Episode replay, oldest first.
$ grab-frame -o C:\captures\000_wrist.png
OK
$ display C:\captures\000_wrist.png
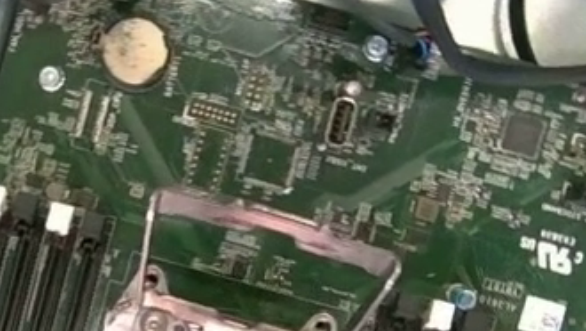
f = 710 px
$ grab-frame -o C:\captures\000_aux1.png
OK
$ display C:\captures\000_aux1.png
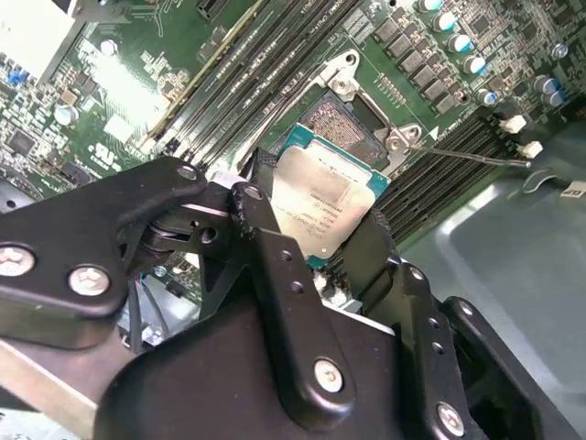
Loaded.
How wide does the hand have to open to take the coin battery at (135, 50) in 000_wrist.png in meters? 0.020 m.
